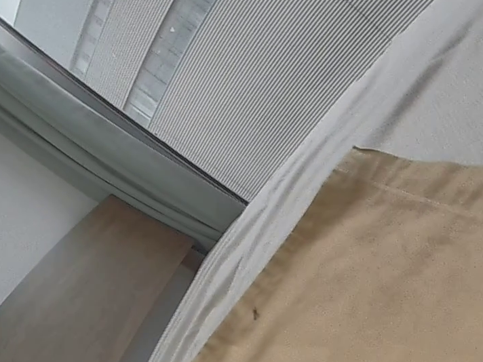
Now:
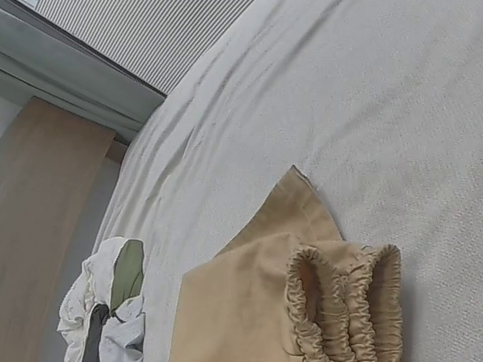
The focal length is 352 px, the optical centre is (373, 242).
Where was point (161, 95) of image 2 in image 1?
[247, 200]
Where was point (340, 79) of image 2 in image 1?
out of view
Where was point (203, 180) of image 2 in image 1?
hidden
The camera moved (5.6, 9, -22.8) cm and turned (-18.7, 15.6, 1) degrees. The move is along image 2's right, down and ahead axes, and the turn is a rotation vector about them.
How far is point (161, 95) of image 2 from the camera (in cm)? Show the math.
Match in image 1: (247, 200)
Lens distortion: too large to triangulate
Depth: about 120.9 cm
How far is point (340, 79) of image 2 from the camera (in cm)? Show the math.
Match in image 1: out of view, so can't triangulate
Depth: about 34.6 cm
